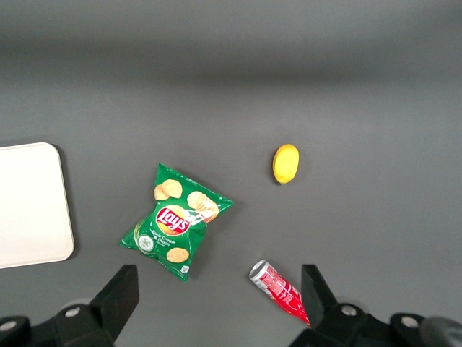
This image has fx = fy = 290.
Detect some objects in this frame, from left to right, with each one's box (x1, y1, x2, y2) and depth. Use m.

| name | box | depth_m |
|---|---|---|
| green chip bag | [119, 163, 233, 282] | 0.542 |
| red soda can | [249, 260, 310, 327] | 0.573 |
| yellow lemon | [273, 144, 299, 184] | 0.535 |

